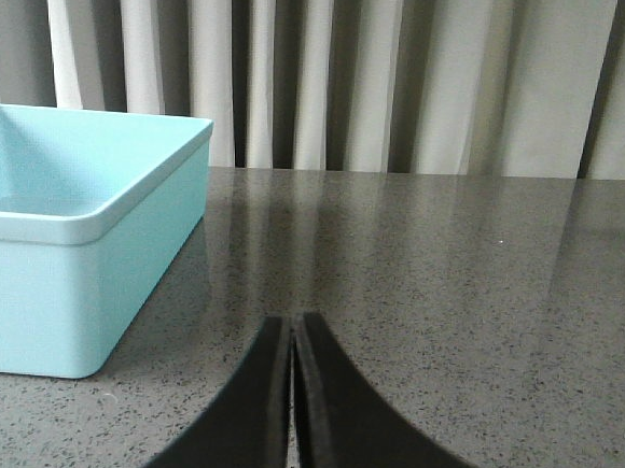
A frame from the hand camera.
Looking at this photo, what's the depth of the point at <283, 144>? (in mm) 791
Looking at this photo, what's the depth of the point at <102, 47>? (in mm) 719
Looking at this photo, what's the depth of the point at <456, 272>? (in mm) 469
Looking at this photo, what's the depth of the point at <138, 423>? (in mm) 282
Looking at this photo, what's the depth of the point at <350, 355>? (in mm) 352
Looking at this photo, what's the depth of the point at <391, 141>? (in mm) 800
